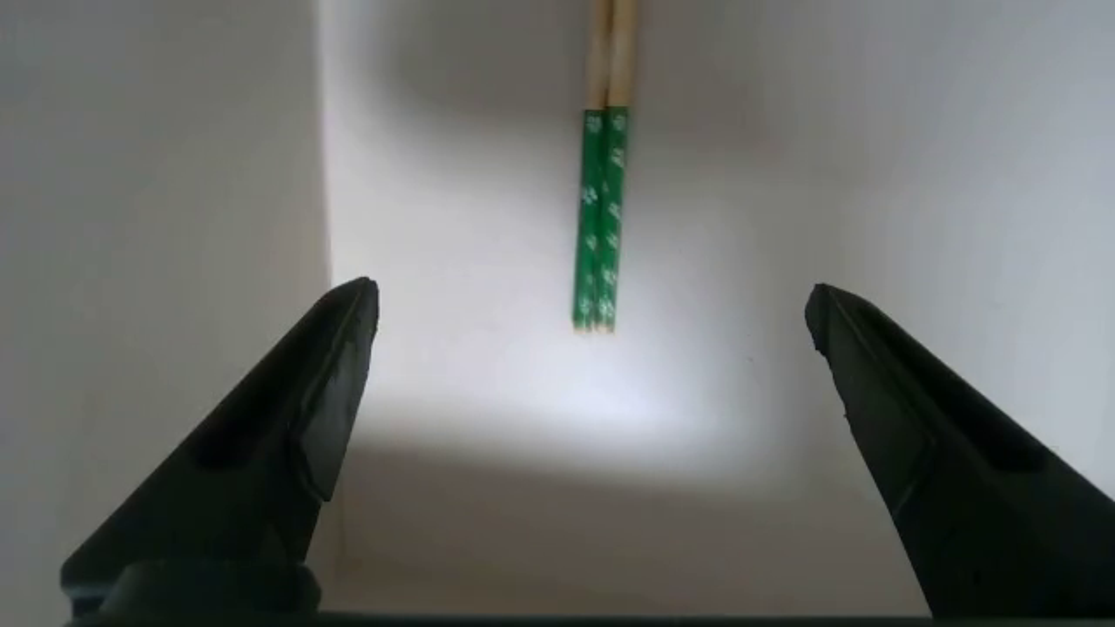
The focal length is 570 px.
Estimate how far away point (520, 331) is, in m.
0.223
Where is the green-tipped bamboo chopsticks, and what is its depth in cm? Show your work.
Location: (603, 175)
Opposite edges: (582, 164), (624, 167)
Apparent size = sqrt((624 - 582)^2 + (167 - 164)^2) = 42 px
Real size: about 1.5 cm
Depth = focal length * real size / apparent size = 570 * 1.5 / 42 = 20.4 cm
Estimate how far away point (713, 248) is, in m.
0.206
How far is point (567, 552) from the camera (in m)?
0.250
